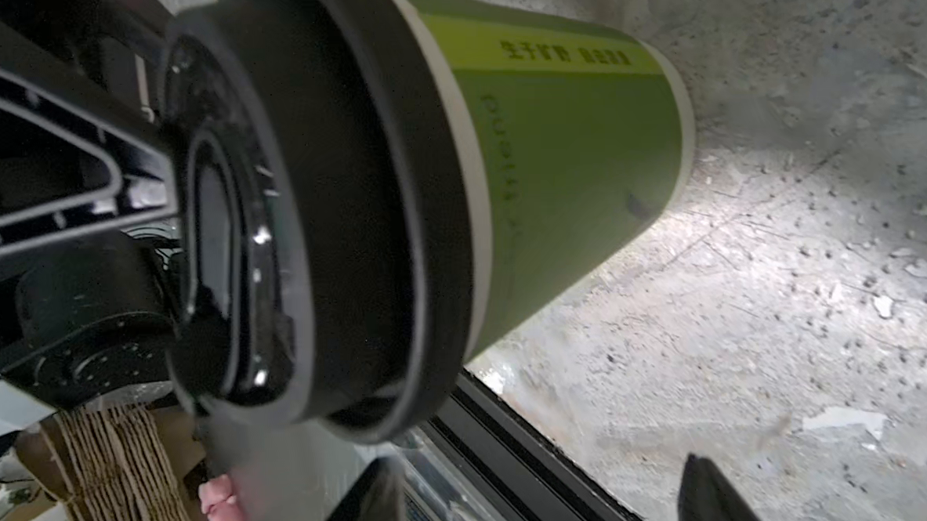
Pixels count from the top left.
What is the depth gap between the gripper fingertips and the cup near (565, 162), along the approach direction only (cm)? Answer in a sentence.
The cup near (565, 162) is 3.5 cm ahead.
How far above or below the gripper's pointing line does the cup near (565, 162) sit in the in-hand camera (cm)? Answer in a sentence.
Moving 4.3 cm up aligns it.
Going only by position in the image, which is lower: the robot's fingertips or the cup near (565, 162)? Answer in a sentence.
The robot's fingertips are lower in the image.
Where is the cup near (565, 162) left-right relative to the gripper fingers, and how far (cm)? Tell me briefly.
Around 0.7 cm right.
